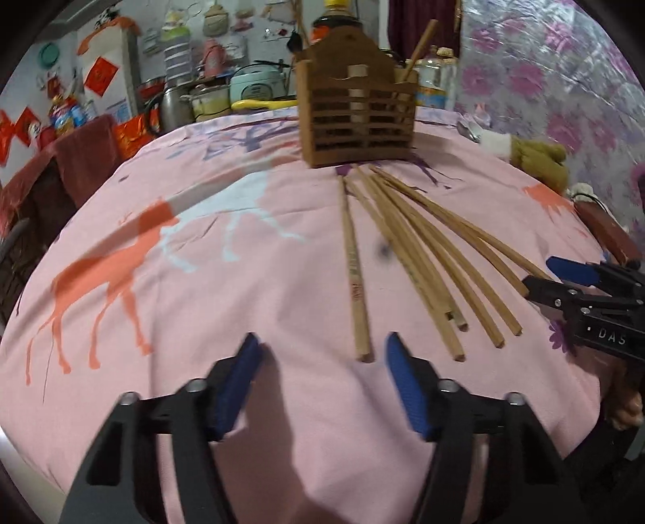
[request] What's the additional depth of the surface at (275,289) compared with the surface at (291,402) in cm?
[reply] 5
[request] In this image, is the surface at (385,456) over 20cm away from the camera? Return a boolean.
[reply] false
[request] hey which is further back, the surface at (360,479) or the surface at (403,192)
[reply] surface at (403,192)
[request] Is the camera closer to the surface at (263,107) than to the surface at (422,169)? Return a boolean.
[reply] false
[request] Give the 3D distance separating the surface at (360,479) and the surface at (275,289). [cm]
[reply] 11
